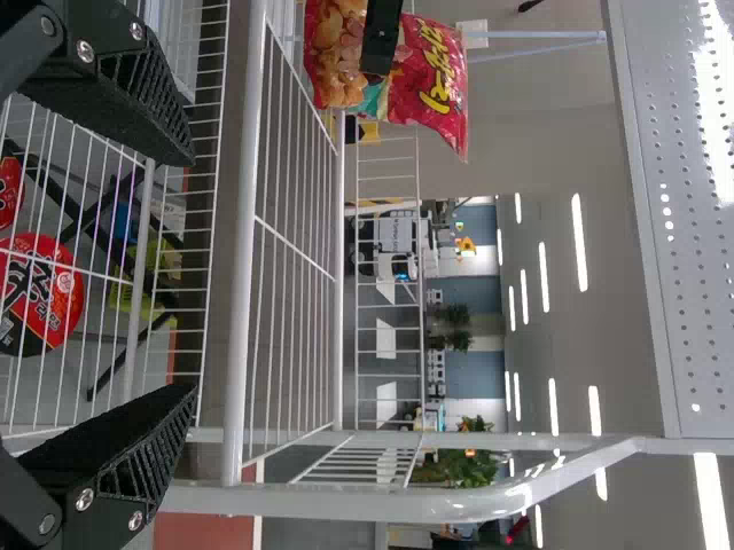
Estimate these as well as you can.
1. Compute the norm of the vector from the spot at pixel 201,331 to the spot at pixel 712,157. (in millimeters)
Between the spot at pixel 201,331 and the spot at pixel 712,157, the distance is 637 millimeters.
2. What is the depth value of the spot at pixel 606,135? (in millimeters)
The estimated depth of the spot at pixel 606,135 from the camera is 1751 millimeters.
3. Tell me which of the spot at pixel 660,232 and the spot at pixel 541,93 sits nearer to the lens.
Of the two, the spot at pixel 660,232 and the spot at pixel 541,93, the one nearest the camera is the spot at pixel 660,232.
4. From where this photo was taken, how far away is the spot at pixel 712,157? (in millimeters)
The depth of the spot at pixel 712,157 is 505 millimeters.
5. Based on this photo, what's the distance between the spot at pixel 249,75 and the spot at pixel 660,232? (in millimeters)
The actual distance between the spot at pixel 249,75 and the spot at pixel 660,232 is close to 452 millimeters.
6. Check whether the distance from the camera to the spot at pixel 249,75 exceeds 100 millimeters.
Yes
